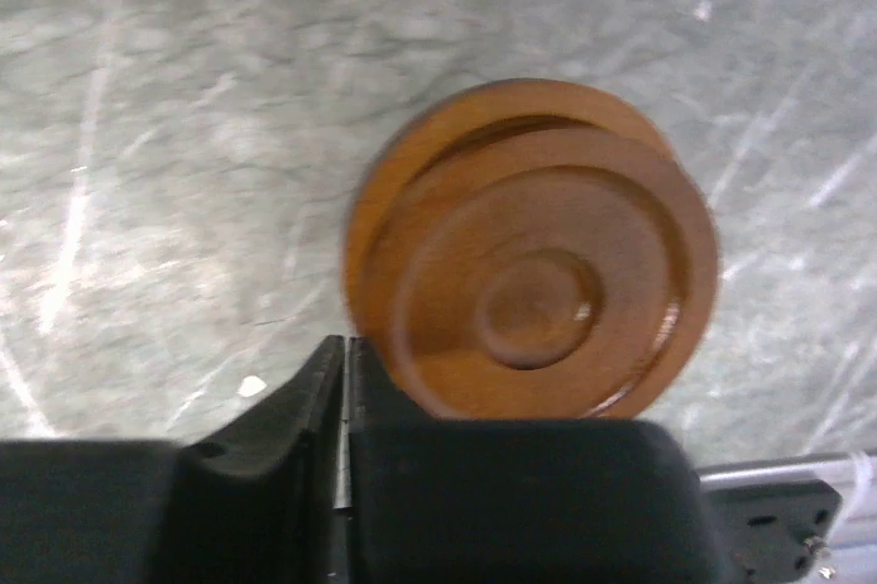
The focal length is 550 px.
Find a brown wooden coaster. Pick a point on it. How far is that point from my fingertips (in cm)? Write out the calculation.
Where the fingertips would meet: at (346, 347), depth: about 14.9 cm
Brown wooden coaster: at (533, 254), depth: about 15.2 cm
Ahead = object depth - fingertip depth = 15.2 - 14.9 = 0.3 cm
Right of the fingertips: about 5.2 cm
Down from the fingertips: about -2.5 cm
Distance = sqrt(ahead^2 + right^2 + down^2) = sqrt(0.3^2 + 5.2^2 + (-2.5)^2) = 5.8 cm
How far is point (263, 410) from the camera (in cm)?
9.3
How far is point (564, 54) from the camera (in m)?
0.190
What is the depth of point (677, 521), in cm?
3.2
